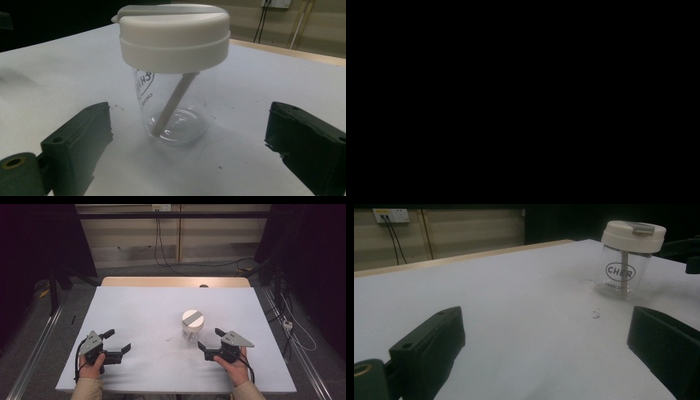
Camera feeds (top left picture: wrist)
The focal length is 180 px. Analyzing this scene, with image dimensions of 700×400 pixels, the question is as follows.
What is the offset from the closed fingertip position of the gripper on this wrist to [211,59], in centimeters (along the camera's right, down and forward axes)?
(1.6, -3.0, -0.1)

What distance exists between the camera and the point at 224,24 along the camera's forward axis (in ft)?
0.356

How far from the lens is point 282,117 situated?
7.9cm

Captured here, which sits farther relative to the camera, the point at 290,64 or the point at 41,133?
the point at 290,64

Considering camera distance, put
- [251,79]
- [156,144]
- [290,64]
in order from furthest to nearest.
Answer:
[290,64], [251,79], [156,144]

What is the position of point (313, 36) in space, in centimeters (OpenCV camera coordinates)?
(93.0, -40.7, 116.6)

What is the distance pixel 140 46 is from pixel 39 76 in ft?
0.926

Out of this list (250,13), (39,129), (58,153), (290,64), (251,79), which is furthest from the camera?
(250,13)

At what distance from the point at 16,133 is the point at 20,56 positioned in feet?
0.900

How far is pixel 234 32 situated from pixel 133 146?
4.834 ft

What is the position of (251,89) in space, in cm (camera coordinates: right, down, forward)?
(11.1, -1.2, 25.0)

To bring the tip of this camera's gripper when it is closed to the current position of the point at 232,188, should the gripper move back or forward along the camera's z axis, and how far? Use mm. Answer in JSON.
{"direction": "forward", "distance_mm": 25}

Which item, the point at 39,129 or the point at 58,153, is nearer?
the point at 58,153

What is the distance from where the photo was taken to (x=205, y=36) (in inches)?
4.01

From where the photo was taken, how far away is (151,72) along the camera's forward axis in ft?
0.371

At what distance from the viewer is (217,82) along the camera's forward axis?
27.0 centimetres

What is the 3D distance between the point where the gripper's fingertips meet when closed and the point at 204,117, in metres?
0.097

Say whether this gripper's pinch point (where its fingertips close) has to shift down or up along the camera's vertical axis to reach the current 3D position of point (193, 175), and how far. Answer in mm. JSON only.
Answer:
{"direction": "down", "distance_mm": 58}

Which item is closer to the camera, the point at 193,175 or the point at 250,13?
the point at 193,175

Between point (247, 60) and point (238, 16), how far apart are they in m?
1.209

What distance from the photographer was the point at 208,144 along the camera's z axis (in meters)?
0.173

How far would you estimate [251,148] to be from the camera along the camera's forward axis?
0.548ft

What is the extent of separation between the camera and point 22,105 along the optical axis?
0.233 m

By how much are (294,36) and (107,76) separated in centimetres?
138.0

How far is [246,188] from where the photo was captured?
0.137 metres

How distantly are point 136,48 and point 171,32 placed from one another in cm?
2.6

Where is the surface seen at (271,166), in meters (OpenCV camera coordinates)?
(0.085, 0.059, 0.152)
